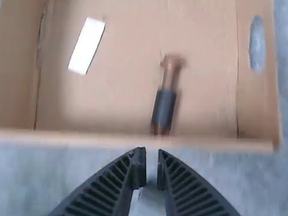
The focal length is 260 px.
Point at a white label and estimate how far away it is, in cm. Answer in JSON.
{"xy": [87, 44], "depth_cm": 24.1}
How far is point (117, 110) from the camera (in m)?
0.235
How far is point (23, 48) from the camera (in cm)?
20.6
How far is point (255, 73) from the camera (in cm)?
21.6
